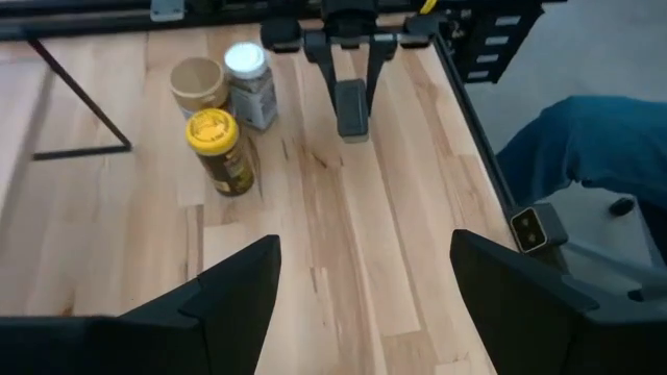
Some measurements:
Which way should the yellow-lidded jar at (x=212, y=130) be pushed to move it toward the nearest side edge of the photo, left or right?
left
Relative to the yellow-lidded jar at (x=212, y=130), is steering to the right a move toward or away from it?
away from
